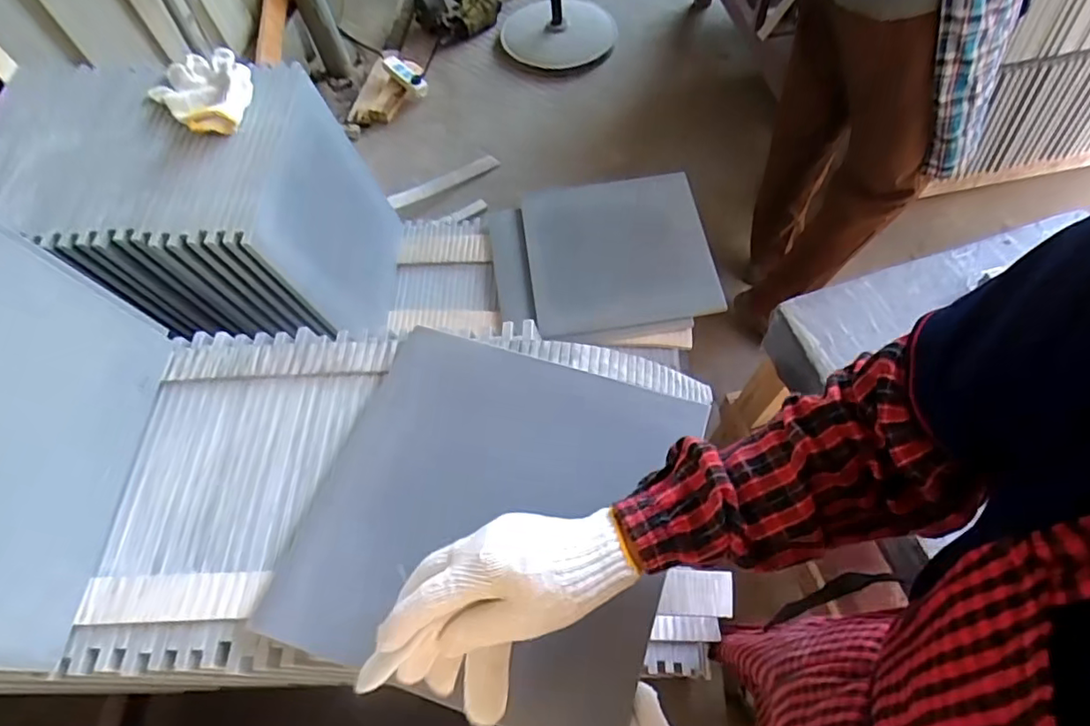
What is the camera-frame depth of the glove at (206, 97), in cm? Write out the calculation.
Edge pixels: (169, 65), (242, 121)
Actual size across the view ≈ 11.9 cm
Size in the image = √((242 − 169)² + (121 − 65)²) = 92 px
Focal length ≈ 590 px
Depth = focal length × actual size / size in the image = 590 × 11.9 / 92 = 76.3 cm
